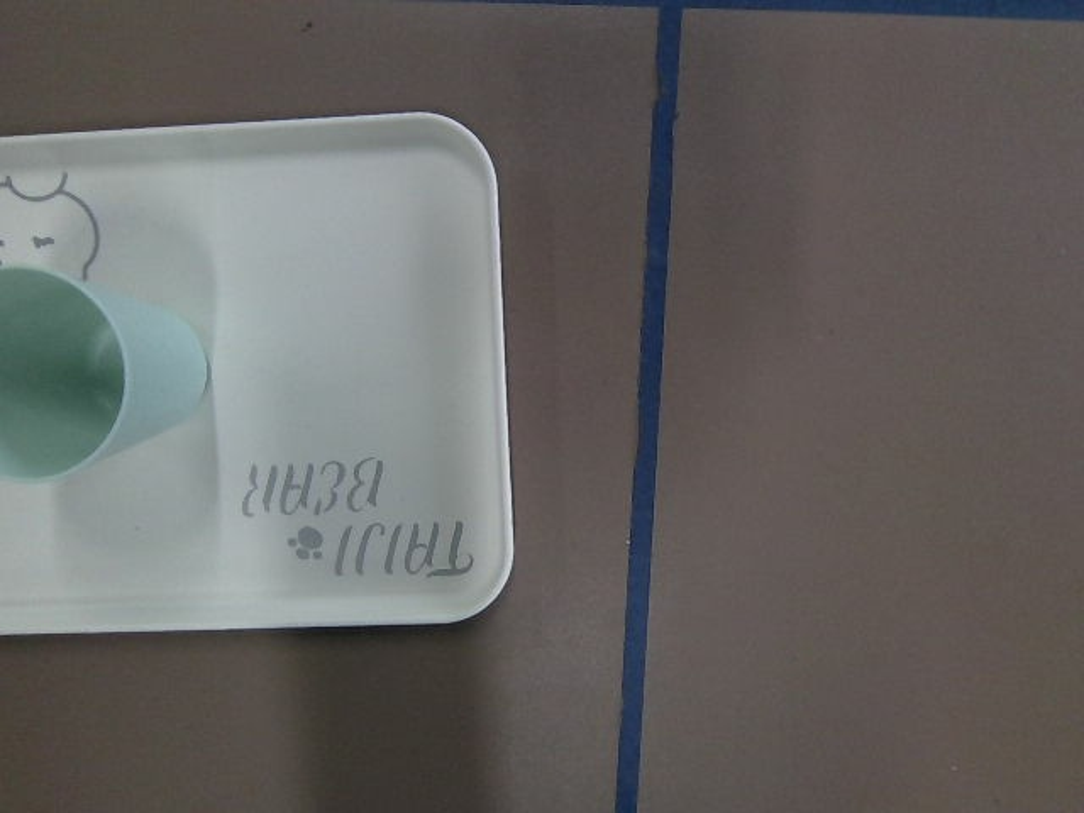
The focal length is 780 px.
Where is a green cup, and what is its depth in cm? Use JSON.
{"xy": [104, 371], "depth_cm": 35.5}
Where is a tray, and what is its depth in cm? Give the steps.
Location: (332, 490)
Edge pixels: (245, 124), (257, 625)
Size in pixels = √((257 − 245)² + (625 − 124)²) = 501 px
Real size ≈ 22.4 cm
Distance = focal length × real size ÷ size in pixels = 780 × 22.4 ÷ 501 = 34.9 cm
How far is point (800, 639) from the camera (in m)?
0.353
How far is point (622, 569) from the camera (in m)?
0.354
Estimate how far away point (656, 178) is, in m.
0.344
